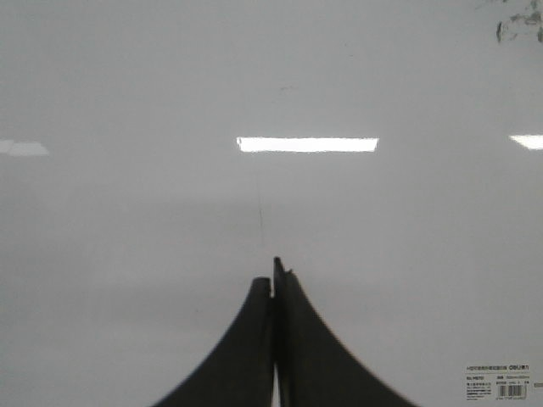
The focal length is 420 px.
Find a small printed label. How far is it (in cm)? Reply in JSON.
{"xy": [489, 381], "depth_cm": 33.4}
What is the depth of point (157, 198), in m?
0.314
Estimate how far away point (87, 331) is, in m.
0.324
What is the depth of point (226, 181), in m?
0.312
